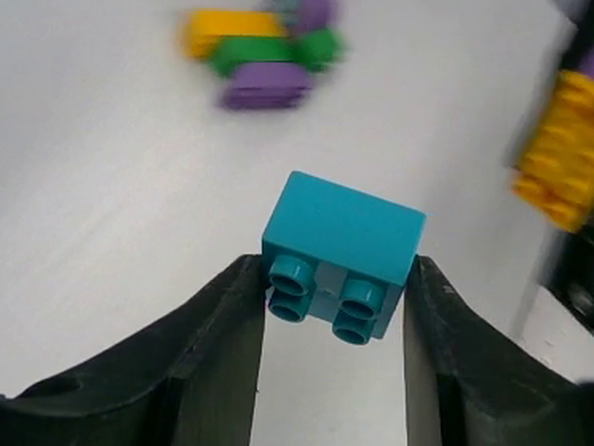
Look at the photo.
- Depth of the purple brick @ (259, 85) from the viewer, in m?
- Around 0.42 meters.
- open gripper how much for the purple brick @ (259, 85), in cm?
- Around 3 centimeters.
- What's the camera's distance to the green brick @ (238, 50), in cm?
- Around 42 centimeters.
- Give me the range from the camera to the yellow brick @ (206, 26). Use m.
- Around 0.41 meters.
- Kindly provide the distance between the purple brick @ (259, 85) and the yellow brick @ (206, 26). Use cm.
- Around 5 centimeters.
